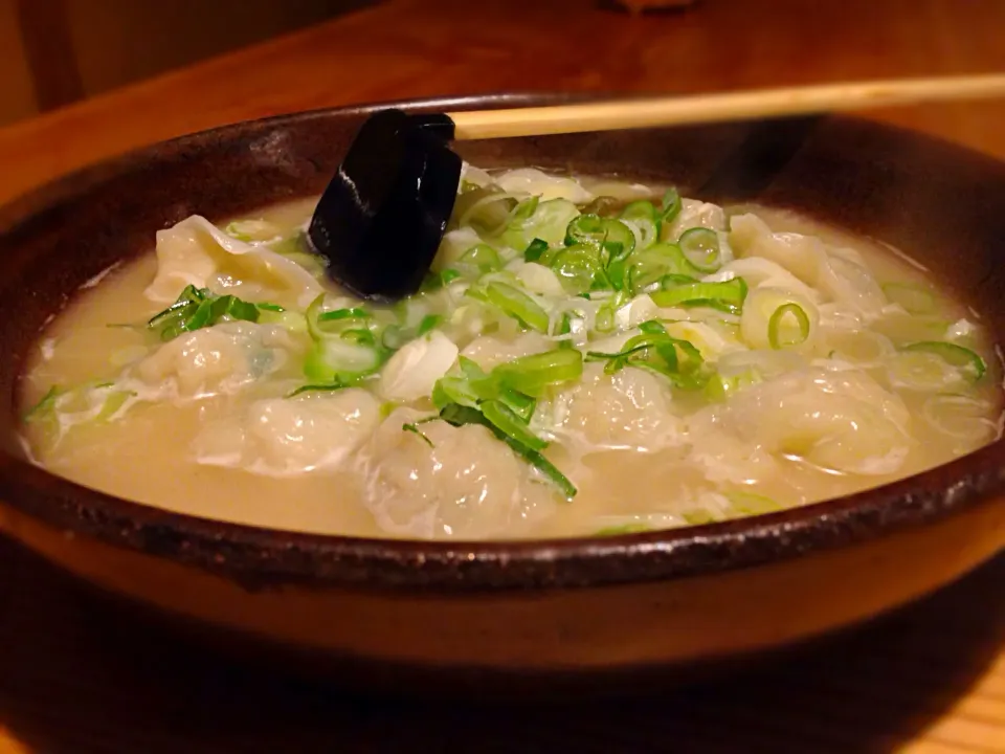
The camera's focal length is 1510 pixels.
What is the depth value of the boiled dumpling located at 812,421?
(a) 48.9 in
(b) 6.0 in
(c) 24.3 in
(d) 12.1 in
d

What distance separates the chopped green onion located at 515,444 from the camera?
(a) 2.6 in
(b) 25.3 in
(c) 5.6 in
(d) 11.9 in
d

Estimate depth: the dumpling wrapper located at 218,261.
(a) 86.5 in
(b) 14.9 in
(c) 26.8 in
(d) 48.1 in
b

When you look at this photo, can you tell me which of the two, the point at 90,522 or the point at 149,159, is positioned farther away from the camera that took it?
(a) the point at 149,159
(b) the point at 90,522
a

distance from camera to the point at 604,146?
(a) 37.1 in
(b) 17.3 in
(c) 79.8 in
b

How far is the chopped green onion located at 515,444 to the dumpling wrapper located at 218,261?
(a) 9.7 in
(b) 4.5 in
b

Compute the depth of the point at 925,187 in camera coordinates.
(a) 31.2 in
(b) 14.9 in
b

